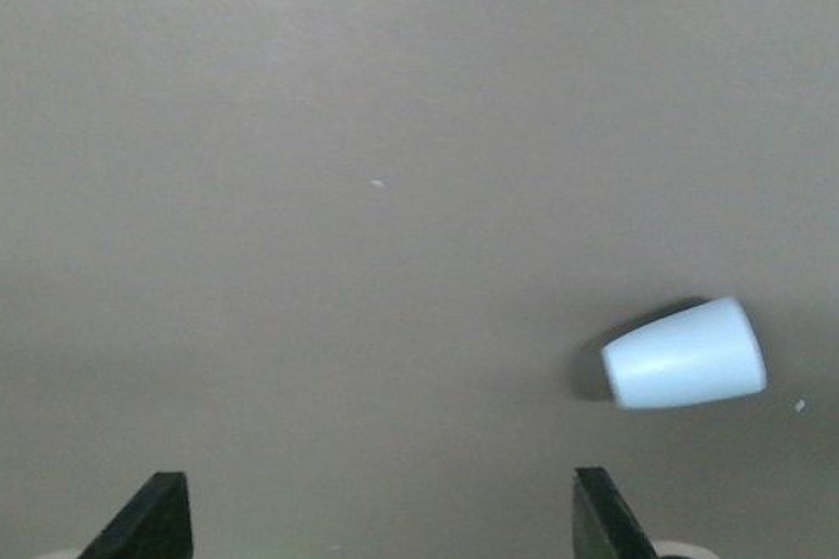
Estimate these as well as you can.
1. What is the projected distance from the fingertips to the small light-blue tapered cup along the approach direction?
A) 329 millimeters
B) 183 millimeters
A) 329 millimeters
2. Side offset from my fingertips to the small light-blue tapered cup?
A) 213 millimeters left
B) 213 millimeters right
B) 213 millimeters right
